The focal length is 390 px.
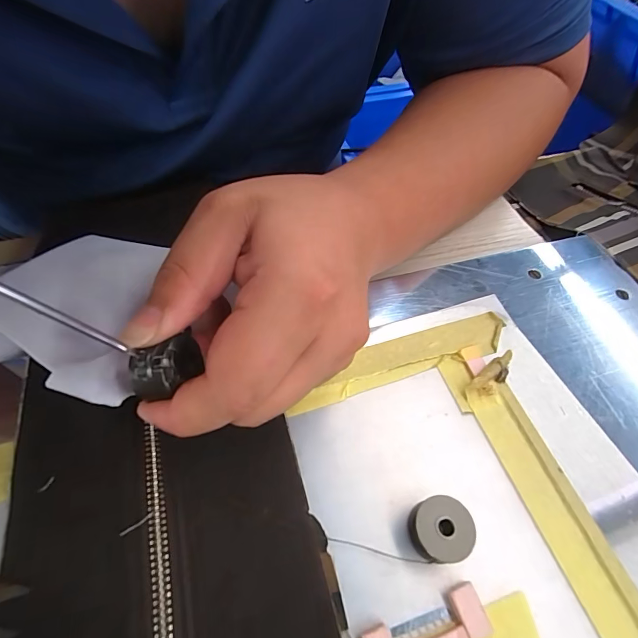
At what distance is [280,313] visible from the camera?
0.125m

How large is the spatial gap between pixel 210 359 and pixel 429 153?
0.545 ft

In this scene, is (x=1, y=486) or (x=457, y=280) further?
(x=457, y=280)

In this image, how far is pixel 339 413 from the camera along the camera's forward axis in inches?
7.51

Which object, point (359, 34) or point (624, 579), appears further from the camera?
point (359, 34)

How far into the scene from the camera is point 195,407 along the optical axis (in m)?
0.128

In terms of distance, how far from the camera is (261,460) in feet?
0.566

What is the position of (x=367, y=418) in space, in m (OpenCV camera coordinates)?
(0.024, 0.049, 0.190)

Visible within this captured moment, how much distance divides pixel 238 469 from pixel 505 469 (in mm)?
122

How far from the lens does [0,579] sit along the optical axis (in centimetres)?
14.3

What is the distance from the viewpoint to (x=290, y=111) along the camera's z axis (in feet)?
0.864

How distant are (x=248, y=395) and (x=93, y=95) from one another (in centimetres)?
21.1

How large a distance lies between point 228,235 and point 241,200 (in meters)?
0.015

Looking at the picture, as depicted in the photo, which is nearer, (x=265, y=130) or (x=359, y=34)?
(x=359, y=34)

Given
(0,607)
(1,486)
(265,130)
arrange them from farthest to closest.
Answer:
1. (265,130)
2. (1,486)
3. (0,607)

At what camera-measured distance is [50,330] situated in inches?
6.70

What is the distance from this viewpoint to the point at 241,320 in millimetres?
126

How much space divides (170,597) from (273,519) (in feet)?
0.145

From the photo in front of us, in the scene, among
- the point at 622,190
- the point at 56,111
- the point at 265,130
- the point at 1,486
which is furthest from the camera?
the point at 622,190

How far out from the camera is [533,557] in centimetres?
16.0

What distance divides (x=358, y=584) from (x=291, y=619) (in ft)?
0.092

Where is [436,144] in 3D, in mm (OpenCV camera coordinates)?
(66, -98, 218)

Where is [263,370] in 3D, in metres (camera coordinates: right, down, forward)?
(-0.018, 0.017, 0.127)
